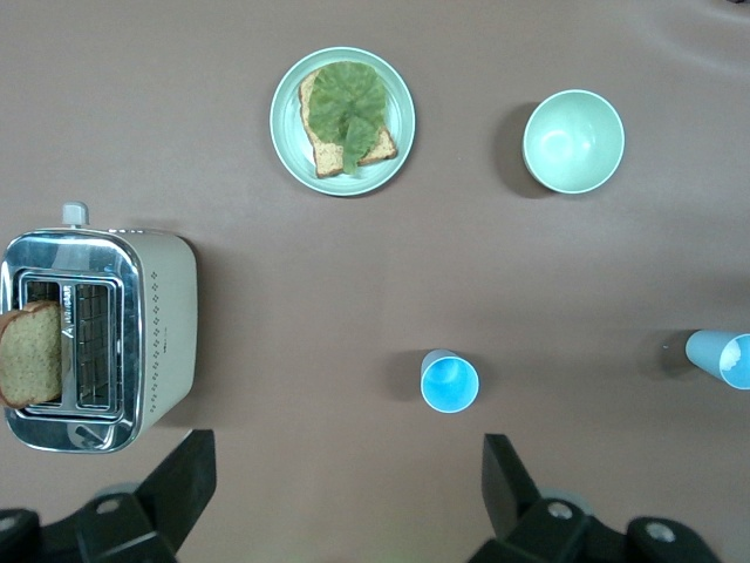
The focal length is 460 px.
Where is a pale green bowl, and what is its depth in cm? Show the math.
Location: (573, 142)
Edge pixels: (528, 119), (619, 164)
Size in pixels = √((619 - 528)² + (164 - 119)²) = 102 px
True size ≈ 13.7 cm
Distance from the camera = focal length · true size / size in pixels = 460 · 13.7 / 102 = 61.8 cm
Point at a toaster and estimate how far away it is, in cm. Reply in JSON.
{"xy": [163, 340], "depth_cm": 55.0}
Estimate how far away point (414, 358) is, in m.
0.684
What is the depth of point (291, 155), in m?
0.641
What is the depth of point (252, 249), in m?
0.664
